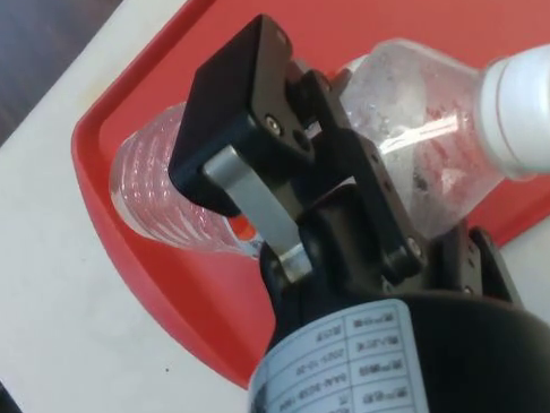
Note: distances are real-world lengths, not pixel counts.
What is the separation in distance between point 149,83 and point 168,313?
0.570ft

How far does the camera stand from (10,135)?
1.899 ft

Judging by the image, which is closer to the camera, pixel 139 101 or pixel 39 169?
pixel 139 101

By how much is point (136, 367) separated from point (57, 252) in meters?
0.117

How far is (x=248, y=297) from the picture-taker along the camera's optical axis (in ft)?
1.702

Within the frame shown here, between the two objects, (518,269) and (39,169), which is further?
(39,169)

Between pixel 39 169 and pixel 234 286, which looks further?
pixel 39 169

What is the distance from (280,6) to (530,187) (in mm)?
202

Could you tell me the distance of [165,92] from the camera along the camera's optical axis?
0.513 metres

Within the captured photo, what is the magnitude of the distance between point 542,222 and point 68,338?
395 millimetres

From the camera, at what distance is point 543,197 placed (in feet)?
1.400

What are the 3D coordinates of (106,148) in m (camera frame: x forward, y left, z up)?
(0.540, 0.132, 0.045)

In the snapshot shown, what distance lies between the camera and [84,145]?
534 mm

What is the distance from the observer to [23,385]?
62.5 cm

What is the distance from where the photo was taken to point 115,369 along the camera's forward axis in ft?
1.911

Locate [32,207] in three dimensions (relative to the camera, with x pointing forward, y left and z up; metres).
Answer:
(0.584, 0.205, -0.001)

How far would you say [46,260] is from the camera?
0.589 metres
